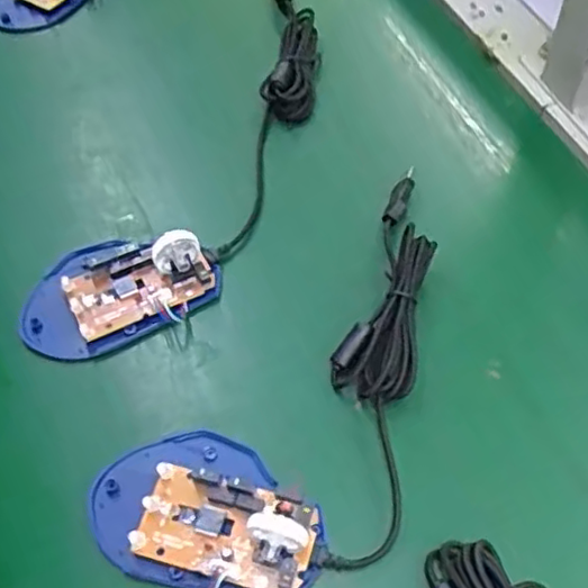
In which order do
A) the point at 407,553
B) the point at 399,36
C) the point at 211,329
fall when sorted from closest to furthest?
the point at 407,553 → the point at 211,329 → the point at 399,36

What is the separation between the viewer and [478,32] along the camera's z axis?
20.95 inches

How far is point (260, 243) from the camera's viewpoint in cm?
42.8

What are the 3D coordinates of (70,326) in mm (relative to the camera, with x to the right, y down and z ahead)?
(-123, 19, 388)

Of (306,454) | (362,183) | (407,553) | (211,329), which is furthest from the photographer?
(362,183)

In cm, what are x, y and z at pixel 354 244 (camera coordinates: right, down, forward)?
(3.6, -2.8, 42.5)

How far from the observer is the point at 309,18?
0.528m

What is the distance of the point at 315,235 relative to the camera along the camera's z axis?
42.9 cm

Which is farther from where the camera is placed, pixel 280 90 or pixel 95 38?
pixel 95 38

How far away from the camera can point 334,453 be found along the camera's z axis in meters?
0.347

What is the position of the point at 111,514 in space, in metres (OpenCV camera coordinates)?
(-0.086, 0.105, 0.326)

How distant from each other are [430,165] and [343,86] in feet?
0.297

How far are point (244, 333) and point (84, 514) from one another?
0.127 metres

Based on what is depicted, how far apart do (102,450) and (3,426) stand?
0.198 ft

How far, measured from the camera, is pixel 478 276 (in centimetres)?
43.6

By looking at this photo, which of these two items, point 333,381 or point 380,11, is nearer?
point 333,381

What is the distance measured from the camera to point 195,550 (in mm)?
309

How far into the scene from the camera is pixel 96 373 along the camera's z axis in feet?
1.241

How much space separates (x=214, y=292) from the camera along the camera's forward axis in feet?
1.319

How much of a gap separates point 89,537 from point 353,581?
0.124m

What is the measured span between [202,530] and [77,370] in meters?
0.119

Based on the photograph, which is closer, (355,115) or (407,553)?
(407,553)

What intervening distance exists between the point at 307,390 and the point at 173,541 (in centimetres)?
10.2
